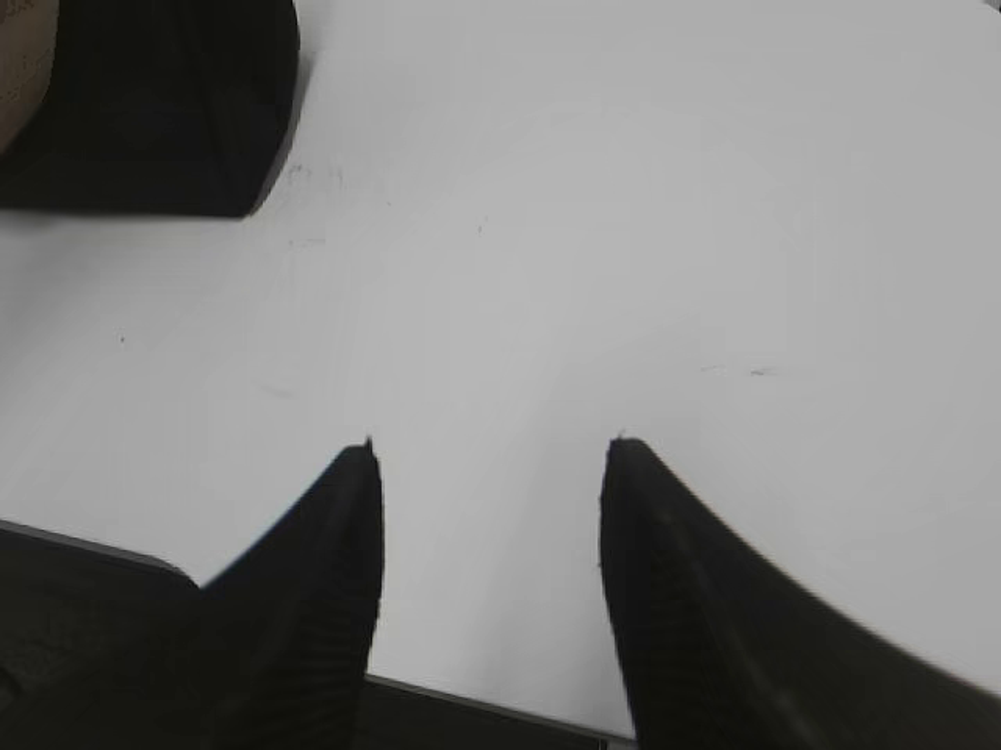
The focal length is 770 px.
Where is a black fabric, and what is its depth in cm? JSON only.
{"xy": [165, 113], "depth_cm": 37.9}
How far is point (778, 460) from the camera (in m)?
0.36
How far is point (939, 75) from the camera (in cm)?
52.0
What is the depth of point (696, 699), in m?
0.08
